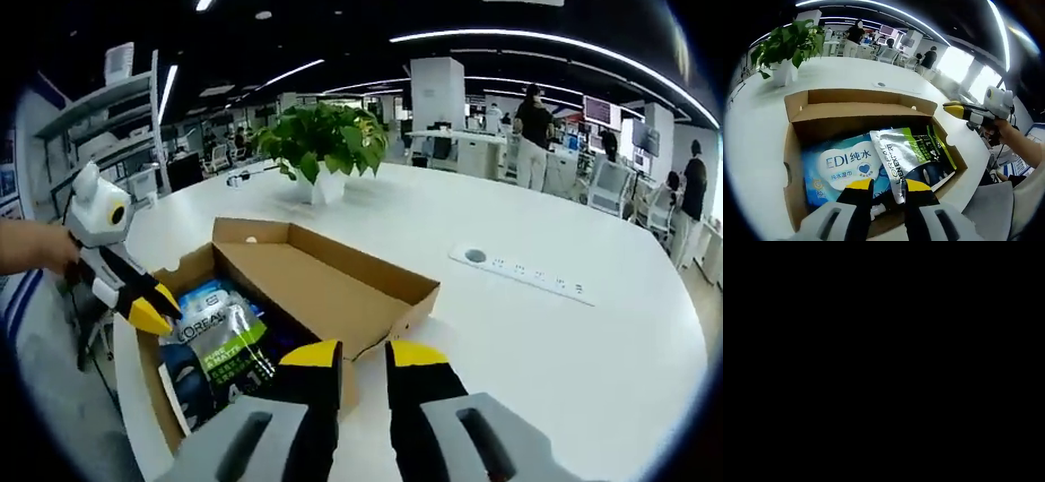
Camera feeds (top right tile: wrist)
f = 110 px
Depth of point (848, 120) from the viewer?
Close to 0.152 m.
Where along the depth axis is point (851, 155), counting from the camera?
Point (851, 155) sits about 0.156 m away.
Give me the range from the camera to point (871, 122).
Roughly 0.175 m from the viewpoint.
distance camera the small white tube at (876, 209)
That's 0.127 m.
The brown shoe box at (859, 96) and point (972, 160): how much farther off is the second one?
Estimated 0.066 m.
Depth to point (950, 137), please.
About 0.391 m from the camera.
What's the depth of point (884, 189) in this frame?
0.135 m, roughly.
